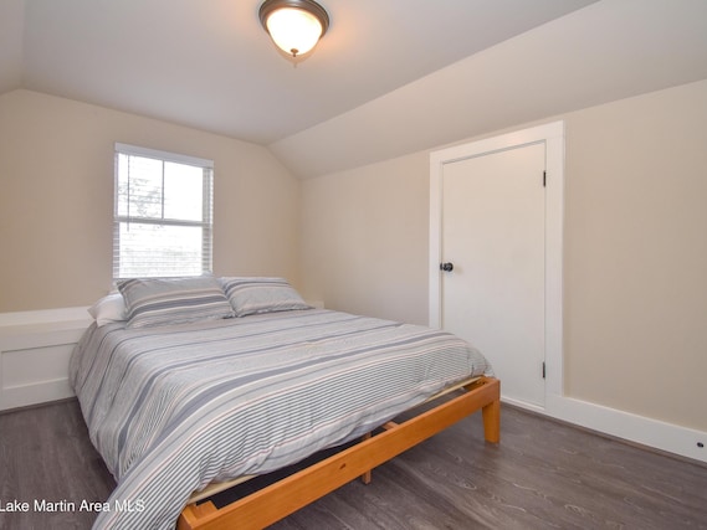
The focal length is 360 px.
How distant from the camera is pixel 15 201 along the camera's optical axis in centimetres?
256

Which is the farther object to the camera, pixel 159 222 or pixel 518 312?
pixel 159 222

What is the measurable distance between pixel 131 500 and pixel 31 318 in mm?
2512

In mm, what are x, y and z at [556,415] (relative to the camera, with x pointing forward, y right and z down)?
(2381, 1334, 993)

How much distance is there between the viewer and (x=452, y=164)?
2940 millimetres

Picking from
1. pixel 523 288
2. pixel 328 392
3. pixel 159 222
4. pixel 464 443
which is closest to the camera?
pixel 328 392

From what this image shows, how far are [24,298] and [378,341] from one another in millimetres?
2693

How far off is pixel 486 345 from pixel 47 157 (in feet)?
12.1

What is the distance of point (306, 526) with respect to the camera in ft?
4.56

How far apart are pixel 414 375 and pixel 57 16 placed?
8.42 feet

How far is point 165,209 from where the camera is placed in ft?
10.8

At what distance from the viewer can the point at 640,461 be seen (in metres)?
1.90

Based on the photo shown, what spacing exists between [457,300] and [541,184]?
106 centimetres

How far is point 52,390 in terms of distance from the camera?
8.18ft

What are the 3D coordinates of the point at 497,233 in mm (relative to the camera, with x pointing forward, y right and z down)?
(2694, 1077, -232)

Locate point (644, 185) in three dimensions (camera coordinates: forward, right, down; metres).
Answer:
(2.08, 1.66, -0.46)

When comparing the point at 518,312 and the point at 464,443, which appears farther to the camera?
the point at 518,312

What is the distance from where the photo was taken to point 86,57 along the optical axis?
7.14 feet

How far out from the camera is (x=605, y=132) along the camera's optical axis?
221 centimetres

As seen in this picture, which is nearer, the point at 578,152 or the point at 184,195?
the point at 578,152

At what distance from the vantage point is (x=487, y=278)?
9.03 ft

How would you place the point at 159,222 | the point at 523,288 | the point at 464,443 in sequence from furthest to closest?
the point at 159,222, the point at 523,288, the point at 464,443

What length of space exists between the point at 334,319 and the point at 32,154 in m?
2.59
